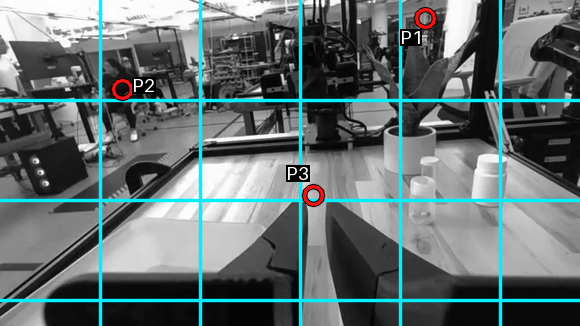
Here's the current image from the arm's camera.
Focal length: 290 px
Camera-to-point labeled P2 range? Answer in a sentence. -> Along the camera's viewing axis, the point labeled P2 is 4.19 m out.
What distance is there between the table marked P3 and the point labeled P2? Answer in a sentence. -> The table marked P3 and the point labeled P2 are 4.56 m apart.
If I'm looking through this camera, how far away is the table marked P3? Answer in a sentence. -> The photo places the table marked P3 at a depth of 0.55 m.
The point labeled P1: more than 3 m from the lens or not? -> Yes.
